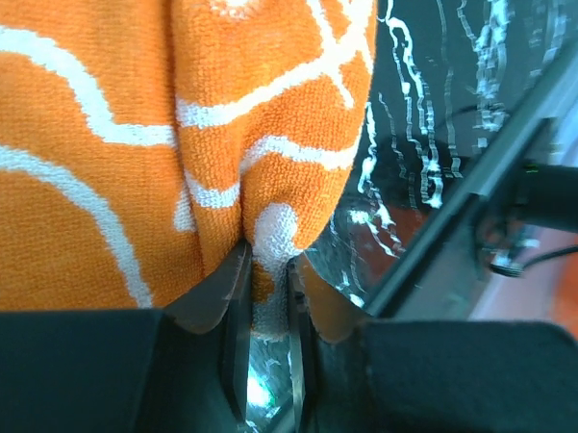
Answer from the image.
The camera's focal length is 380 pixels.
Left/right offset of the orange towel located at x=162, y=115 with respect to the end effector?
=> Something like 3.2 cm to the left.
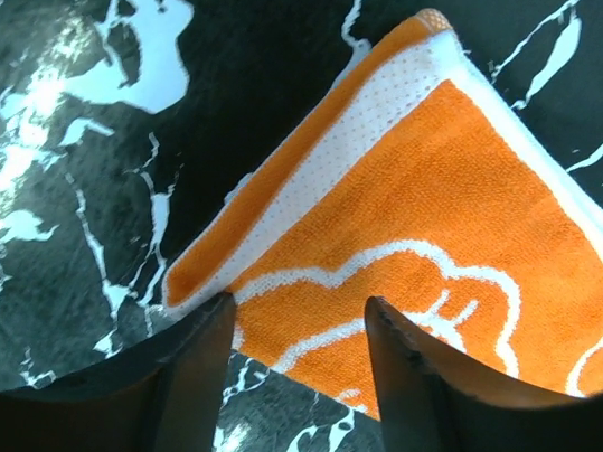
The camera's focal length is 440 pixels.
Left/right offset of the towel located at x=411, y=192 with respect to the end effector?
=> Something like 3.7 cm to the right.
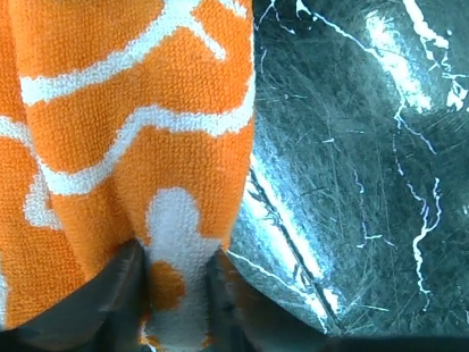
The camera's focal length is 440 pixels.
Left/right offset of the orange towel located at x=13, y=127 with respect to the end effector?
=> Something like 5.3 cm to the left.
